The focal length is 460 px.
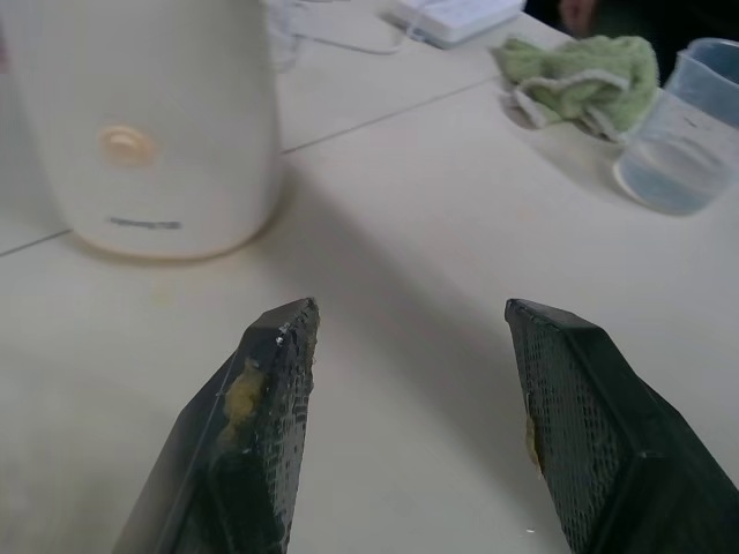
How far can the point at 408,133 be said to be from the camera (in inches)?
15.81

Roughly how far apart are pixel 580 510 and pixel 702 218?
0.435 meters

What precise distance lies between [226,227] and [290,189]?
0.069m

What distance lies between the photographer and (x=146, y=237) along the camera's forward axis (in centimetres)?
26.5

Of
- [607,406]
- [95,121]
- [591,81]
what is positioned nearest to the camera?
[607,406]

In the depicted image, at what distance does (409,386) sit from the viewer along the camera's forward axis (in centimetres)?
24.4

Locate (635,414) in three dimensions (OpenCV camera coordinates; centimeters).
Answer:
(3.5, 1.8, 6.1)

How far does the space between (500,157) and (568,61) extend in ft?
0.444

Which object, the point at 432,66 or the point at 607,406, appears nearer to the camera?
the point at 607,406

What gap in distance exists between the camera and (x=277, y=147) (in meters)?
0.291

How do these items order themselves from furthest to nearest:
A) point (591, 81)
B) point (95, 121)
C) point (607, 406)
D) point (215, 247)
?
point (591, 81), point (215, 247), point (95, 121), point (607, 406)

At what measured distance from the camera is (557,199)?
1.248ft

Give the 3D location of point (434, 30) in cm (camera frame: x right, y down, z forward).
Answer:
(7.1, -27.8, 50.5)

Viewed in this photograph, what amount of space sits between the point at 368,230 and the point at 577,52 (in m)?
0.309

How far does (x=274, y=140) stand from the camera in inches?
11.02

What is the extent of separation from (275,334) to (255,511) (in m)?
0.026

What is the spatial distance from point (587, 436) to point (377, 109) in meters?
0.394

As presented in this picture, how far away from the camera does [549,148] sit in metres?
0.425

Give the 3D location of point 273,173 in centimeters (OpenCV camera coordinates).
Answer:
(-6.3, -6.8, 29.4)

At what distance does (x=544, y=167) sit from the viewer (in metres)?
0.404

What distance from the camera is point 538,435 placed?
0.280 ft

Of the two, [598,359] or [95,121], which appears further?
[95,121]

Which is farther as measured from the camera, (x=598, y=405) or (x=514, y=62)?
(x=514, y=62)
